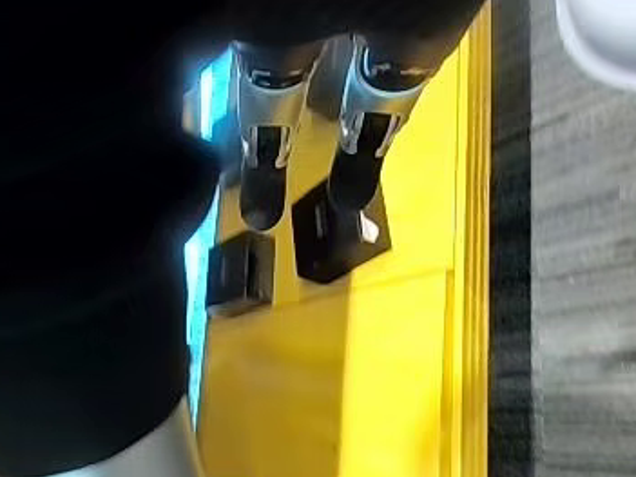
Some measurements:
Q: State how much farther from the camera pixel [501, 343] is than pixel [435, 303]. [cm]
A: 14.8 centimeters.
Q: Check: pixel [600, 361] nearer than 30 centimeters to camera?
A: No.
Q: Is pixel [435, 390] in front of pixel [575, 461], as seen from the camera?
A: Yes.
